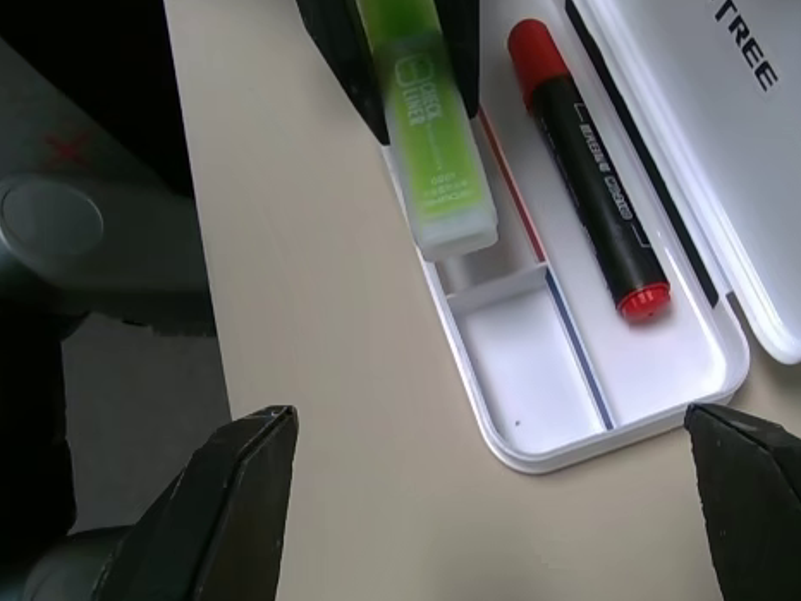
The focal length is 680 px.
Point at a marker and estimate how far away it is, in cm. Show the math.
Pixel: (640, 287)
Edge pixels: (564, 178), (610, 158)
Size in pixels = sqrt((610 - 564)**2 + (178 - 158)**2) = 50 px
True size ~ 1.7 cm
Distance from the camera = focal length * true size / size in pixels = 680 * 1.7 / 50 = 23.1 cm
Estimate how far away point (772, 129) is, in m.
0.188
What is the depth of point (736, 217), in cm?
21.1
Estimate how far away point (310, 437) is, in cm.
23.1
